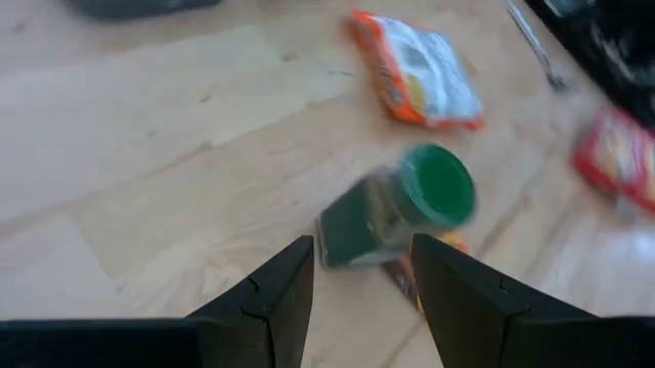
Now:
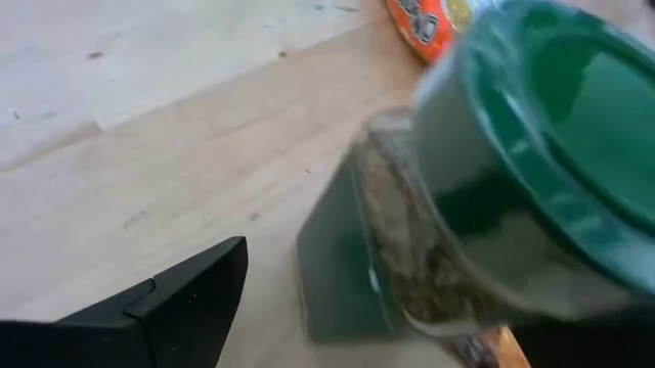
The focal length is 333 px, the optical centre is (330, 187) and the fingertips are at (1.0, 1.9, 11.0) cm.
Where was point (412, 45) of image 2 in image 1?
[388, 105]
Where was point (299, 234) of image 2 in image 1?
[322, 215]
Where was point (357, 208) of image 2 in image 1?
[365, 202]
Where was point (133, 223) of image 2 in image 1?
[231, 202]
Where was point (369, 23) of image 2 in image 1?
[362, 84]
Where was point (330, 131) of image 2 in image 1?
[335, 156]
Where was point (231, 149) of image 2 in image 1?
[280, 164]
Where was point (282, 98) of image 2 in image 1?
[308, 134]
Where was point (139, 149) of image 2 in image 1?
[231, 160]
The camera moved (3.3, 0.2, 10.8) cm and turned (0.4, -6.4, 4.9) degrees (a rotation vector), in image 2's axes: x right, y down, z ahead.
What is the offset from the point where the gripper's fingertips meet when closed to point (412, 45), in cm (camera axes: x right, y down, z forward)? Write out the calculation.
In image 1: (388, 105)
Lens distortion: small
With the camera's turn undone = (388, 105) rotated by (-0.4, 6.4, -4.9) degrees = (420, 99)
Disparity in y = 99 - 45 = 54 px
Pixels from centre = 99 - 187 = -88 px
Depth = (focal length × move down - pixels from centre × move ahead) / disparity = (333 × 0.2 - (-88) × 10.8) / 54 = (66.6 - (-950.4)) / 54 = 1017 / 54 = 18.8 cm
Right of the camera = (x - centre x) × depth / focal length = (412 - 330) × 18.8 / 333 = 4.6 cm
Down from the camera = (y - centre y) × depth / focal length = (45 - 187) × 18.8 / 333 = -8.0 cm
From the fingertips = (right, down, depth) - fingertips = (4.6, -8.0, 18.8) - (1.0, 1.9, 11.0) = (3.6, -9.9, 7.8) cm
Between the fingers? no
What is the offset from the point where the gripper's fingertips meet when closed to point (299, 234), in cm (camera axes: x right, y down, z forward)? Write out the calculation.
In image 1: (322, 215)
Lens distortion: small
With the camera's turn undone = (322, 215) rotated by (-0.4, 6.4, -4.9) degrees = (362, 216)
Disparity in x = 362 - 299 = 63 px
Pixels from centre = 362 - 330 = 32 px
Depth = (focal length × move right - pixels from centre × move ahead) / disparity = (333 × 3.3 - 32 × 10.8) / 63 = (1098.9 - 345.6) / 63 = 753.3 / 63 = 12.0 cm
Right of the camera = (x - centre x) × depth / focal length = (299 - 330) × 12.0 / 333 = -1.1 cm
Down from the camera = (y - centre y) × depth / focal length = (234 - 187) × 12.0 / 333 = 1.7 cm
From the fingertips = (right, down, depth) - fingertips = (-1.1, 1.7, 12.0) - (1.0, 1.9, 11.0) = (-2.1, -0.2, 1.0) cm
Between the fingers? maybe
